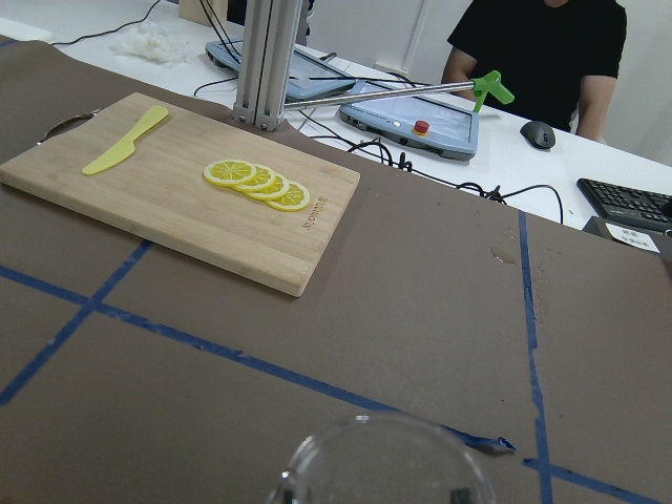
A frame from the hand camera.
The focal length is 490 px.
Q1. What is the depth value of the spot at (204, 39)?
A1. 119.0 cm.

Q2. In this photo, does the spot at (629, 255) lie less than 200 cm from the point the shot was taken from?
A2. Yes.

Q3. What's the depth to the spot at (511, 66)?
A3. 153.4 cm.

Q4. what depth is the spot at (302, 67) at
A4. 111.7 cm.

